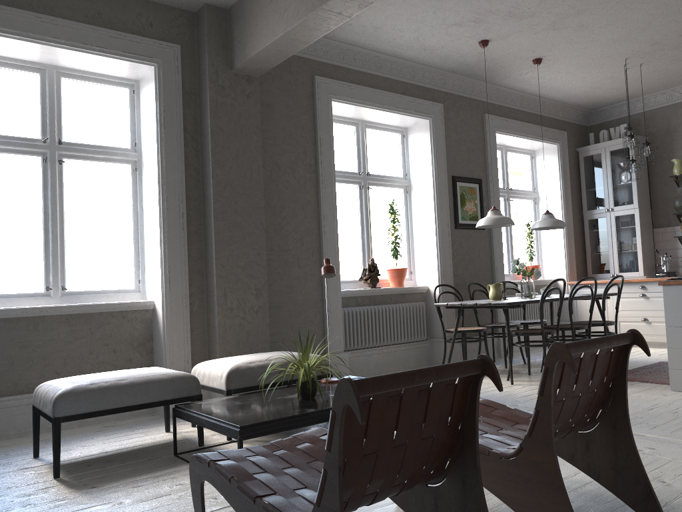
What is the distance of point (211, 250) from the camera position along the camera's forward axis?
15.6 ft

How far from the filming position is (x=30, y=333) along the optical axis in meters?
4.22

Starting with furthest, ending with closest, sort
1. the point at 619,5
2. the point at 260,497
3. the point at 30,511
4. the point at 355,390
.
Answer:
the point at 619,5 > the point at 30,511 > the point at 260,497 > the point at 355,390

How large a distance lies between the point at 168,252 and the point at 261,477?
10.3ft

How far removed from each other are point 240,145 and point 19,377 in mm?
2382

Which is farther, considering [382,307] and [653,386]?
[382,307]

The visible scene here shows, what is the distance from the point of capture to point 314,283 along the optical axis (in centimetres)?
552

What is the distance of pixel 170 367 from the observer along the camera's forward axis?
4.60 m

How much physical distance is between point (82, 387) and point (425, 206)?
4307 mm

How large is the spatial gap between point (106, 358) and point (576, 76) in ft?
19.4

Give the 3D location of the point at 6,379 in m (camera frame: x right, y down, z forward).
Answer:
(-2.51, 0.86, 4.11)

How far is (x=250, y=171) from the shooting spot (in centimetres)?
496

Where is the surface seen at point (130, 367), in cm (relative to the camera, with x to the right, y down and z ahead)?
(-185, 88, 464)

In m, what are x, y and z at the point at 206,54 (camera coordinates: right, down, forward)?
(-1.30, -1.64, 4.80)

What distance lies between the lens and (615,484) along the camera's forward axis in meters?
2.26

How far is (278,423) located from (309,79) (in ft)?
12.2

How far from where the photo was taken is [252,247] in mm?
4925

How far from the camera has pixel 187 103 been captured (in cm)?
487

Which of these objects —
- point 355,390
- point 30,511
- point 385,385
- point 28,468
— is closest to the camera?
point 355,390

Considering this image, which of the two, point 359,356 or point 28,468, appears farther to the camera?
point 359,356

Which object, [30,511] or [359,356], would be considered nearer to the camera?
[30,511]

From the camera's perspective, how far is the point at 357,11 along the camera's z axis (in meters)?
3.96

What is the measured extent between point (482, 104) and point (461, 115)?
1.44 feet
